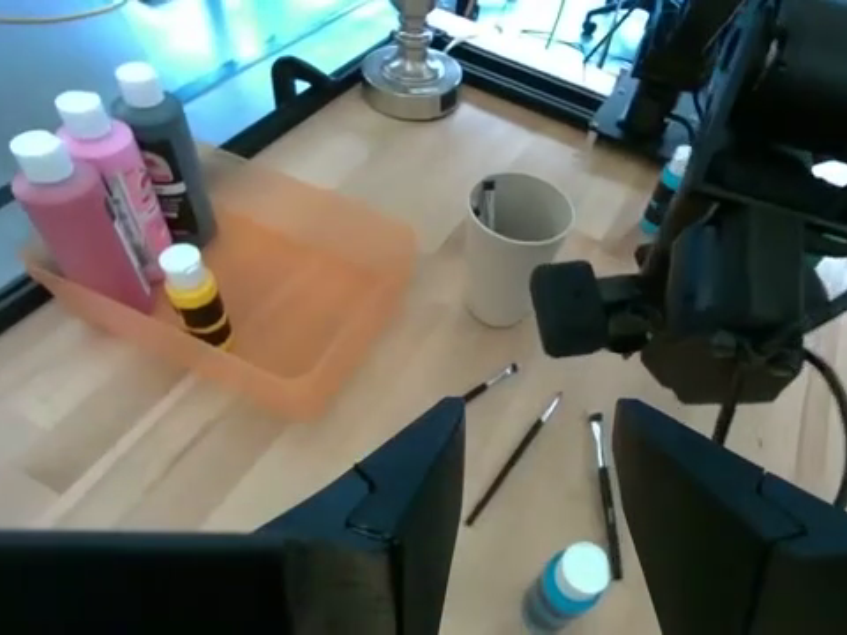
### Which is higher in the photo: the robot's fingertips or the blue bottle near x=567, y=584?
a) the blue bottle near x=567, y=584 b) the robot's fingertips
b

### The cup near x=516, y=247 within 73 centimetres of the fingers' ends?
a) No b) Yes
b

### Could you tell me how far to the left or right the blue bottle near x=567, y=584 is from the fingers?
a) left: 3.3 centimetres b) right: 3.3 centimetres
b

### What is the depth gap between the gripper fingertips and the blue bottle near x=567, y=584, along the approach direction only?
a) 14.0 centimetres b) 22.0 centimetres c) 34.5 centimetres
a

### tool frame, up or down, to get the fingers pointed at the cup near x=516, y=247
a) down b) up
a

